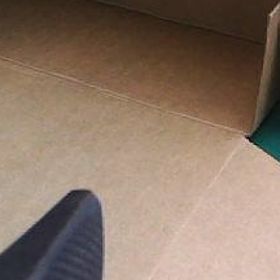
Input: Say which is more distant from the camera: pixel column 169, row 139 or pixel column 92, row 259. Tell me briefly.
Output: Pixel column 169, row 139 is deeper.
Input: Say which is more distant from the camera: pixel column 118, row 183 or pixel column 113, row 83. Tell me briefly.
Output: Pixel column 113, row 83 is deeper.
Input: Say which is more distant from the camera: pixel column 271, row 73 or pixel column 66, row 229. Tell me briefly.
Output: Pixel column 271, row 73 is deeper.
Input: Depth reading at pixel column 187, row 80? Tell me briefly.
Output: It's roughly 43.4 cm from the lens.
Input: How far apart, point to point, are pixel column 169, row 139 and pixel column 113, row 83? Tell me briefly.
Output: Just about 7.0 cm.
